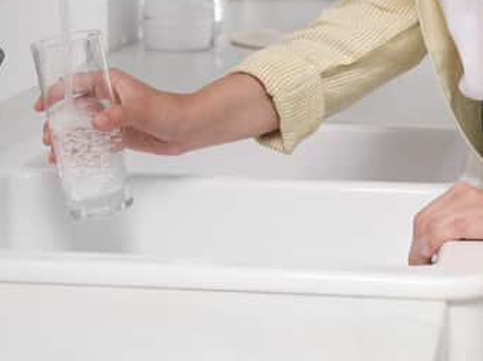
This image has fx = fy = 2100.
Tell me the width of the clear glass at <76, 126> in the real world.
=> approx. 0.06m
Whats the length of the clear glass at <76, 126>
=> approx. 0.15m
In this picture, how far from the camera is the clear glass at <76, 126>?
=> approx. 1.77m
